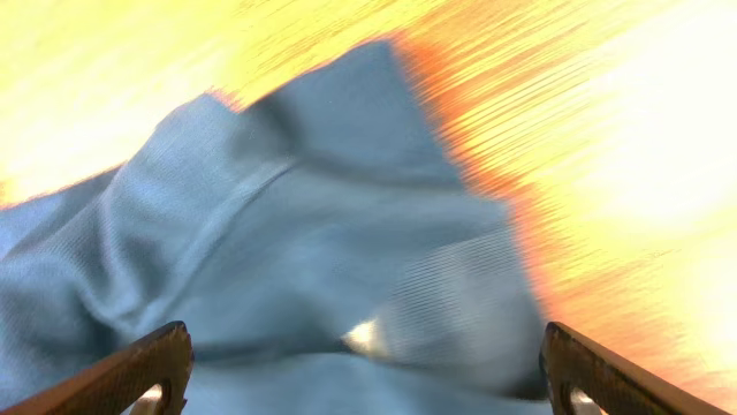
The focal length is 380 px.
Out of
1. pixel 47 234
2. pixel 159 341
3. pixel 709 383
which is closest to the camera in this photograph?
pixel 159 341

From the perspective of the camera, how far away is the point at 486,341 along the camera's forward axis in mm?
174

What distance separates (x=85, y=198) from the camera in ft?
0.642

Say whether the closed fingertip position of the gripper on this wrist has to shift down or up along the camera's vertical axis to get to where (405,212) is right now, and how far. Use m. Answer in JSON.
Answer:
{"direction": "up", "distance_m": 0.032}

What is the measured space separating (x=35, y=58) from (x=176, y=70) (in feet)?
0.269

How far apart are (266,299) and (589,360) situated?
0.146m

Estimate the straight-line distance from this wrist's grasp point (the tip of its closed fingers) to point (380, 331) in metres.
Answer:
0.088

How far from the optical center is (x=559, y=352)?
0.285 ft

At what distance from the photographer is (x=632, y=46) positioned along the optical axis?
16.7cm

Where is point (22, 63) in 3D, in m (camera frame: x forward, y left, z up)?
(0.200, 0.187, 0.078)

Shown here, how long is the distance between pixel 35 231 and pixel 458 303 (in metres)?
0.226

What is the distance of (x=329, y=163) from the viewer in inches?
7.15

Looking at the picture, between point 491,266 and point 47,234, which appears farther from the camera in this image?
point 47,234

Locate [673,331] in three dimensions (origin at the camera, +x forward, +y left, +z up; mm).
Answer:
(164, -135, -55)

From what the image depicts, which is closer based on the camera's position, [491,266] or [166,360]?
[166,360]

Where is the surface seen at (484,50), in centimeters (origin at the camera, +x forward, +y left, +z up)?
(17.4, -5.4, 7.4)

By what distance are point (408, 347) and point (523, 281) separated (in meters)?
0.062

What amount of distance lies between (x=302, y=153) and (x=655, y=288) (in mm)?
174

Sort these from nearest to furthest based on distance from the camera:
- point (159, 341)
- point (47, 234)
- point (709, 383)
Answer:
point (159, 341) → point (709, 383) → point (47, 234)

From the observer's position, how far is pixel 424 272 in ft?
0.581

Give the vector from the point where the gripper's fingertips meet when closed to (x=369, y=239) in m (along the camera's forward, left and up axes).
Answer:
(0.084, -0.001, 0.019)

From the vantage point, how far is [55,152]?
0.198 meters

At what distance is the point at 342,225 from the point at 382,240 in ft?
0.068

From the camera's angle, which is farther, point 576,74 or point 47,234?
point 47,234

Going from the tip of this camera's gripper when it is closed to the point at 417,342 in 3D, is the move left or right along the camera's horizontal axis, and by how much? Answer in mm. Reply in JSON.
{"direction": "right", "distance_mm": 24}

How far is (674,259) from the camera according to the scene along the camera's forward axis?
16.5cm

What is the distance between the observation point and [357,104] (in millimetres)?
180
